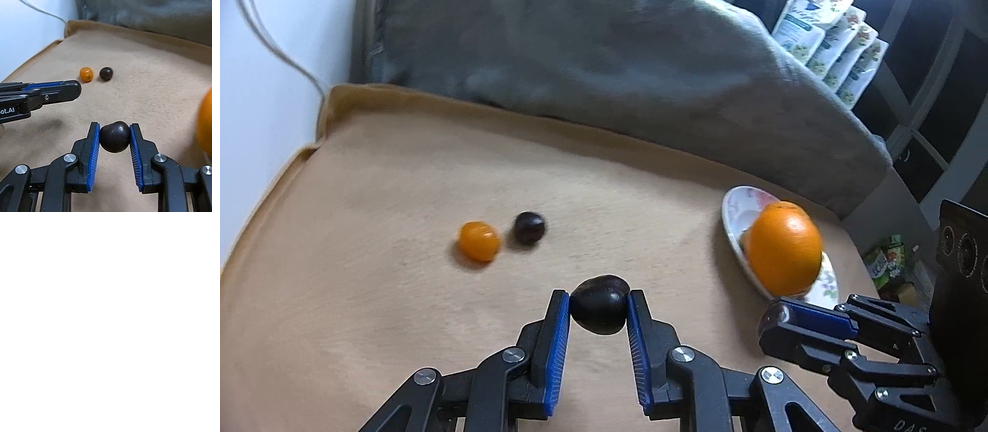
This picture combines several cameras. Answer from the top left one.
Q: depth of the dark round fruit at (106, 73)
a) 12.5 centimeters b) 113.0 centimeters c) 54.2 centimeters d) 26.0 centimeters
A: d)
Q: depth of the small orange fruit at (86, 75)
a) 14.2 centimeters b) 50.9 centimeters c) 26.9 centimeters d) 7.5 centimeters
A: c)
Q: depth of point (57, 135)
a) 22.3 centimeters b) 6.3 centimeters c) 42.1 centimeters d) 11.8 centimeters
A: a)
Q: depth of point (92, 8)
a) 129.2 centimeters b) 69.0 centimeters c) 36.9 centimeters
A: c)
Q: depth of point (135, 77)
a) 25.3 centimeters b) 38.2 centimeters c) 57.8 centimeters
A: a)
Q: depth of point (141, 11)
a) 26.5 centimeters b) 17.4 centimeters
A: a)
